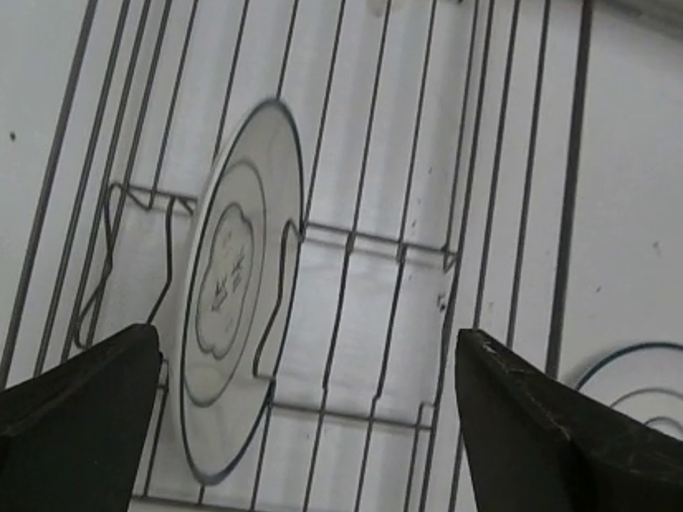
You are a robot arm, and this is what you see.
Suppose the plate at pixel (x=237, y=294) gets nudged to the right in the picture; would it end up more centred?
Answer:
yes
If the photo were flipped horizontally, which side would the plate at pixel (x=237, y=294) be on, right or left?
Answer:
right
